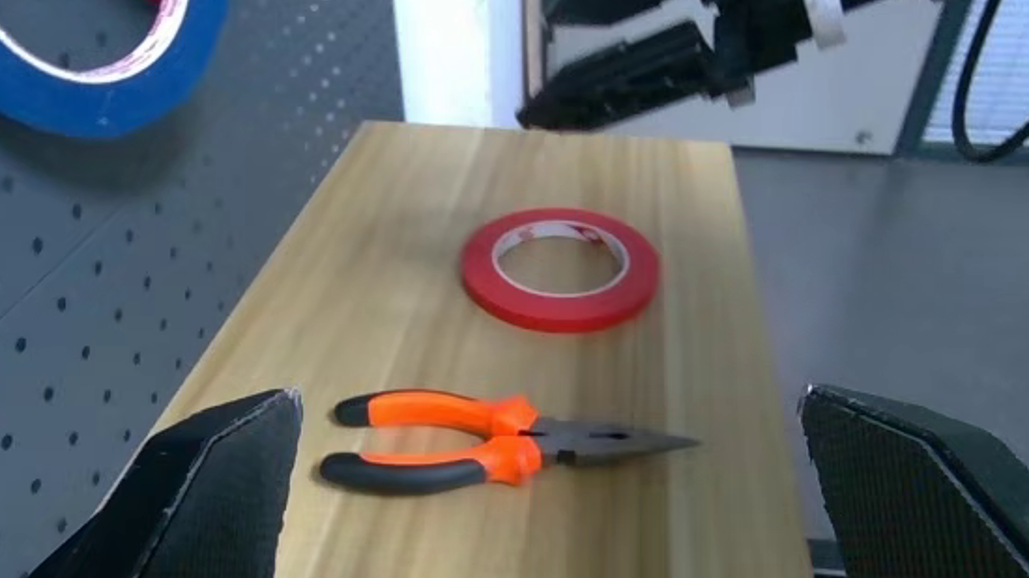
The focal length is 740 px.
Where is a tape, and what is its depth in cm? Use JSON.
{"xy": [552, 313], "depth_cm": 39.3}
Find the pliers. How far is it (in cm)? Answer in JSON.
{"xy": [524, 444], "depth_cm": 31.5}
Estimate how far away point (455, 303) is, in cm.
41.6
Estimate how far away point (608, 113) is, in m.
0.29
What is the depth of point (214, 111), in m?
0.36
